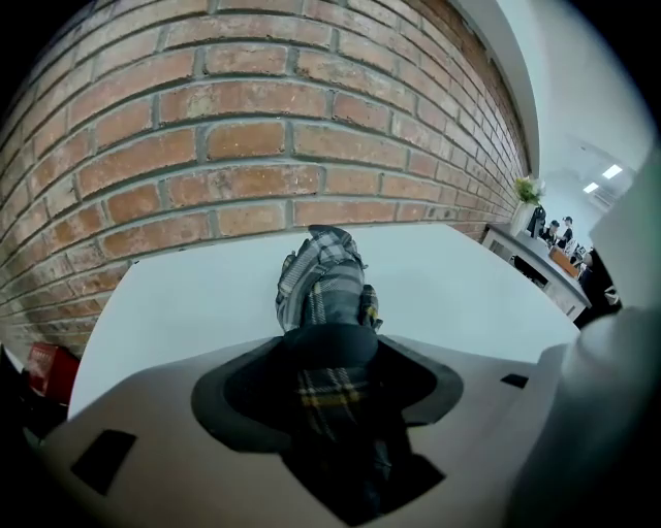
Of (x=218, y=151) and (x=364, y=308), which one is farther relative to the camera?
(x=218, y=151)

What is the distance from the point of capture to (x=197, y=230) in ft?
0.68

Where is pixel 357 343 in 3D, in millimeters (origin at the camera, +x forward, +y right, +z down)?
(86, 16, 48)

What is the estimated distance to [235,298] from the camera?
0.17m

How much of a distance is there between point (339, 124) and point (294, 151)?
86 mm

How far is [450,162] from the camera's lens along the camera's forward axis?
0.34m

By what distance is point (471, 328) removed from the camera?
0.491 feet

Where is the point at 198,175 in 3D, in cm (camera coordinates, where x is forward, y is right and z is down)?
(16.5, -19.0, -12.5)

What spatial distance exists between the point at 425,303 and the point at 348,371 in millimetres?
154

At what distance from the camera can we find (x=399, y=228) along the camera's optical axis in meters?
0.38

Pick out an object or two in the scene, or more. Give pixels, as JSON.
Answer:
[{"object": "umbrella", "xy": [321, 278]}]

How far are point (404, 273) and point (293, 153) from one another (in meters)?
0.25

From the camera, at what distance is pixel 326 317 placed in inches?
3.70

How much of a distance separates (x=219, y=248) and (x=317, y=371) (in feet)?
0.84

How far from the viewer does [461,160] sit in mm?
352

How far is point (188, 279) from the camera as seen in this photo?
0.18m

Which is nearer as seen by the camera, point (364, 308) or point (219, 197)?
point (364, 308)

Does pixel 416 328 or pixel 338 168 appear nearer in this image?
pixel 416 328
